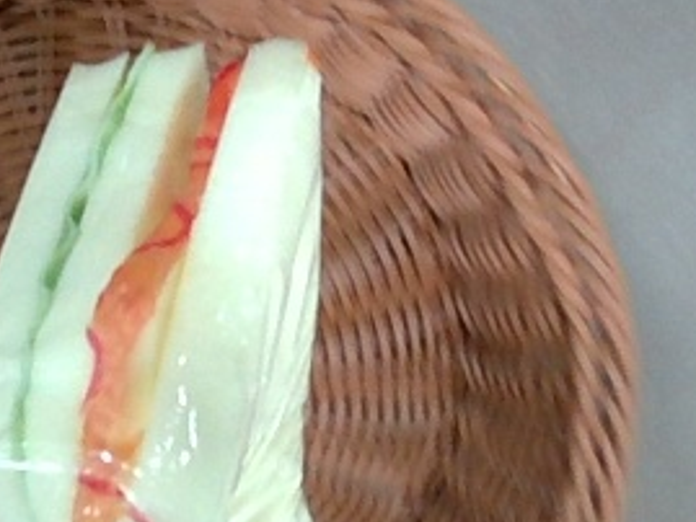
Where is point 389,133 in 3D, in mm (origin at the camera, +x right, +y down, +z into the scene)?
(11, -35, 273)

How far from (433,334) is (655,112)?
0.090 m

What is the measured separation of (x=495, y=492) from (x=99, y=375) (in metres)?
0.184

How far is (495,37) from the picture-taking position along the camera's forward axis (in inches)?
11.26

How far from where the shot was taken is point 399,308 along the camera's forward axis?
0.966 ft

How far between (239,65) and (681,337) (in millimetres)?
193

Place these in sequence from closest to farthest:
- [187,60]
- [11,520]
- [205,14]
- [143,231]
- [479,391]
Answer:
[11,520] < [143,231] < [187,60] < [205,14] < [479,391]

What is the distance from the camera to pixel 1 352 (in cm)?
13.7

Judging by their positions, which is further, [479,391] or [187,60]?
[479,391]

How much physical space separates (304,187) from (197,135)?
1.9 cm

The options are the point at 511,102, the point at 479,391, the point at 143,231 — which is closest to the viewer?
the point at 143,231

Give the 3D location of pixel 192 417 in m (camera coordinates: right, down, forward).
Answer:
(-0.021, 0.021, 0.136)

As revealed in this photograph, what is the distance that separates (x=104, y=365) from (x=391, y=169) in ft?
0.527

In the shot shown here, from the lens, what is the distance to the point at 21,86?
27.1cm

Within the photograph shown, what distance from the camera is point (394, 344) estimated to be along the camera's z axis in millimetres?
296

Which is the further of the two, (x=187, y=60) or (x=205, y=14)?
(x=205, y=14)

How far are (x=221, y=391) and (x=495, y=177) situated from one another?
0.399ft

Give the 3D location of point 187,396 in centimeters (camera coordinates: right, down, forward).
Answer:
(-2.2, 1.8, 13.7)

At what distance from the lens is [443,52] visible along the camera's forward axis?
23.2cm

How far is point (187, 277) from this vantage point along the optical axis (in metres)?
0.145

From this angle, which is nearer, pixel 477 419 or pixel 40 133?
pixel 40 133

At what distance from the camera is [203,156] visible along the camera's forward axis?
15.9cm

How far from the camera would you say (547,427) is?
27.4 centimetres
